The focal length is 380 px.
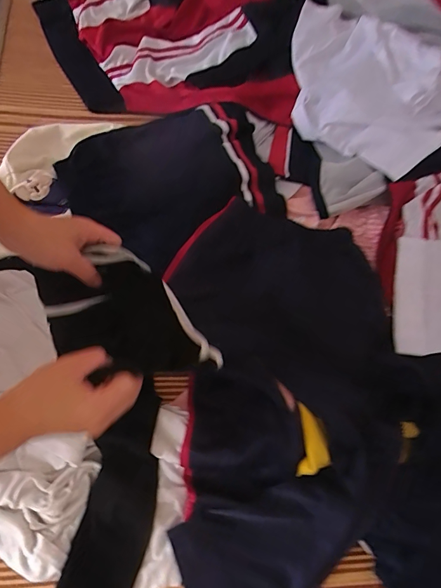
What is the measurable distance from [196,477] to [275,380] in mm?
166

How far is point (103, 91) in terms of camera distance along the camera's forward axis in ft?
2.604

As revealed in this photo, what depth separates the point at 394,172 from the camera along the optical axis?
2.091 feet

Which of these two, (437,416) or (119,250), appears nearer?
(119,250)

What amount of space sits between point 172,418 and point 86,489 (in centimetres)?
14.3

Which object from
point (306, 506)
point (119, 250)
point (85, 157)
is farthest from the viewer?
point (85, 157)

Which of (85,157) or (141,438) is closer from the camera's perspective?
(141,438)

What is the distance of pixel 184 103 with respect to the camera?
2.483 feet

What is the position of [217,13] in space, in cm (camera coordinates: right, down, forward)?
(-0.7, -66.9, 91.5)

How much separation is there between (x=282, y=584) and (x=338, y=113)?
742 mm

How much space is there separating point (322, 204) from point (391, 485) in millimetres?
439

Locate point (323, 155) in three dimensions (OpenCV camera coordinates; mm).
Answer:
(193, -259, 717)

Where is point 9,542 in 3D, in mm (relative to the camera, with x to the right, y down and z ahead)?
(-264, 311, 461)

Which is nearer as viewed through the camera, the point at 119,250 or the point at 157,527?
the point at 119,250

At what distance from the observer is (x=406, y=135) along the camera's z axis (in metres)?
0.636

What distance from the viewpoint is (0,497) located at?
1.528 feet

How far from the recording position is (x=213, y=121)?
0.720 meters

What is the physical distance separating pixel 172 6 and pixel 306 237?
0.695m

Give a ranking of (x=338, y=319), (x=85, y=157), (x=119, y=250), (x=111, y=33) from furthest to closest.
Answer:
(x=111, y=33) > (x=85, y=157) > (x=338, y=319) > (x=119, y=250)

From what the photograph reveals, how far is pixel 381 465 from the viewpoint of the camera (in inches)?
20.06

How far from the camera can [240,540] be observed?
48.0 cm

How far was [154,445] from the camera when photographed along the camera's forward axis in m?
0.494
